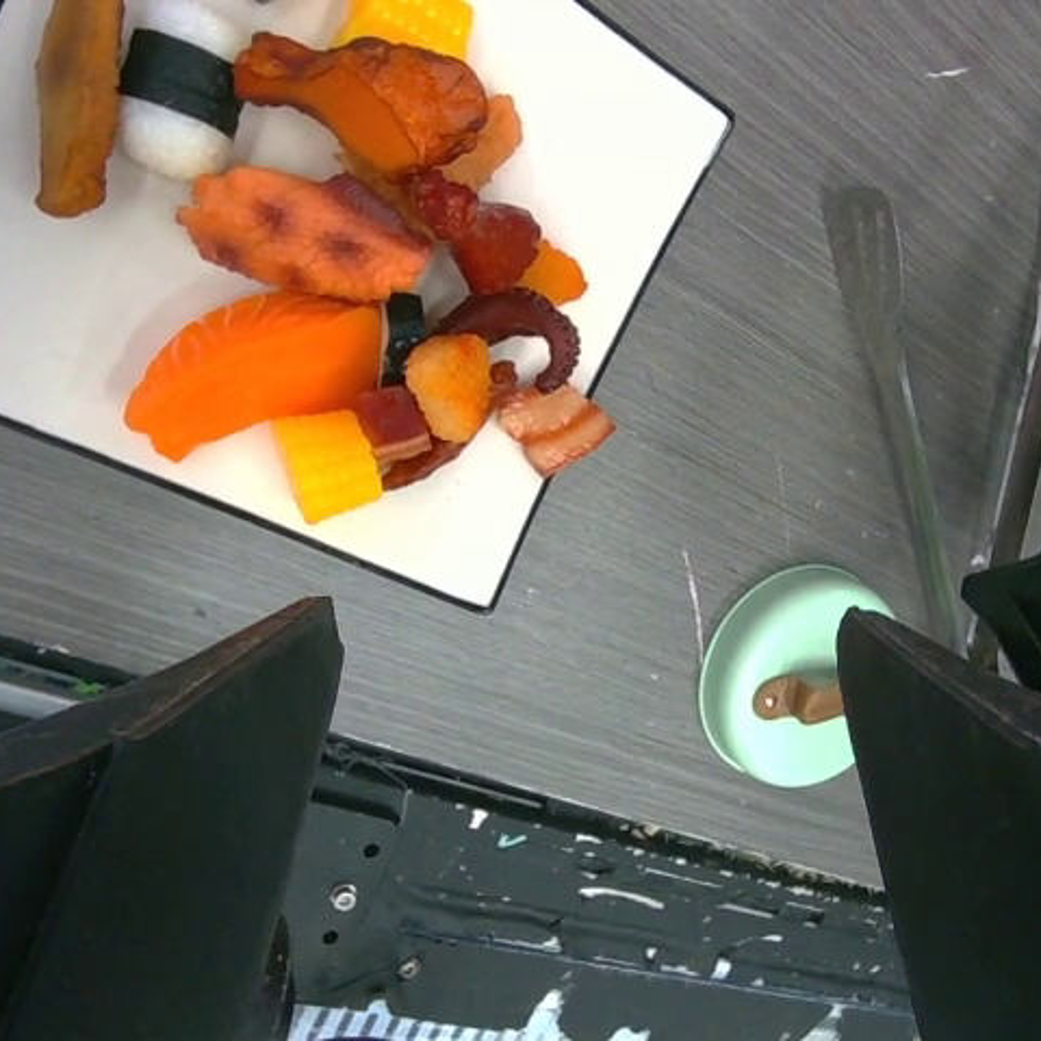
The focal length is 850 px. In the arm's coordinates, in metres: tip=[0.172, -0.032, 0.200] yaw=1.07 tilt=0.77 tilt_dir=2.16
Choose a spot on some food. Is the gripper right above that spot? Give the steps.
Food: at (81, 48)
Where the gripper would land: (398, 477)
Gap right in the image ≈ -0.082 m
Gap up in the image ≈ 0.123 m
Image right, in the arm's axes = (cos(yaw), sin(yaw)) = (cos(1.07), sin(1.07)) = (0.480, 0.877)
Image up, in the arm's axes = (-sin(yaw), cos(yaw)) = (-0.877, 0.480)
Move = gap right * image right + gap up * image up = -0.082 * (0.480, 0.877) + 0.123 * (-0.877, 0.480) = (-0.147, -0.013) m
New position = tip + move = (0.172, -0.032) + (-0.147, -0.013) = (0.025, -0.045) m
Distance to move = sqrt((-0.147)^2 + (-0.013)^2) = 0.148 m
Lined up (within 0.02 m)? 0.148 >= 0.02, so no
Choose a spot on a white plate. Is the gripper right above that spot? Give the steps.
White plate: at (37, 315)
Where the gripper would land: (398, 477)
Gap right in the image ≈ -0.105 m
Gap up in the image ≈ 0.054 m
Image right, in the arm's axes = (cos(yaw), sin(yaw)) = (cos(1.07), sin(1.07)) = (0.480, 0.877)
Image up, in the arm's axes = (-sin(yaw), cos(yaw)) = (-0.877, 0.480)
Move = gap right * image right + gap up * image up = -0.105 * (0.480, 0.877) + 0.054 * (-0.877, 0.480) = (-0.098, -0.066) m
New position = tip + move = (0.172, -0.032) + (-0.098, -0.066) = (0.074, -0.098) m
Distance to move = sqrt((-0.098)^2 + (-0.066)^2) = 0.118 m
Lined up (within 0.02 m)? 0.118 >= 0.02, so no
